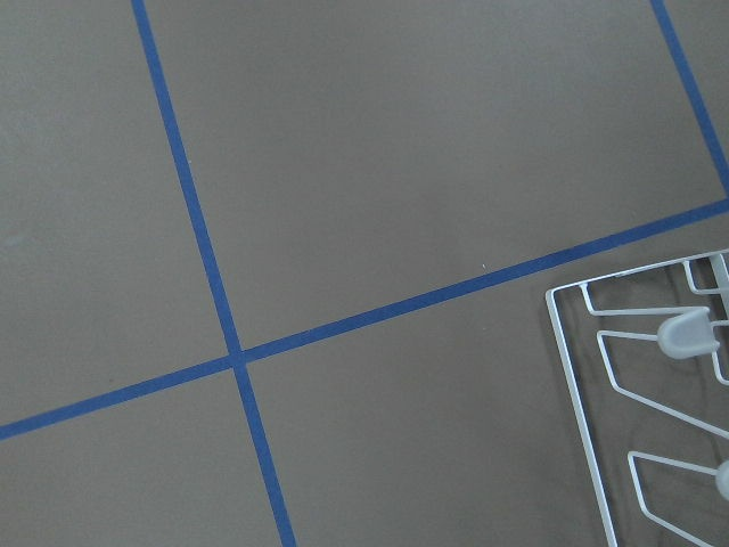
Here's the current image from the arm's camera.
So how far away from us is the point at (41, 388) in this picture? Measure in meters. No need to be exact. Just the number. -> 0.42
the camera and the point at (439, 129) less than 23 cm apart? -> No
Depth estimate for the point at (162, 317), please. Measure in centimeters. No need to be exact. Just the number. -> 42
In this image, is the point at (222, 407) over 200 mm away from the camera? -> Yes
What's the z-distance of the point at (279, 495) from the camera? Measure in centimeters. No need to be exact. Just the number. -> 40
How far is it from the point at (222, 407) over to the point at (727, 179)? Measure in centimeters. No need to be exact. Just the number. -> 43
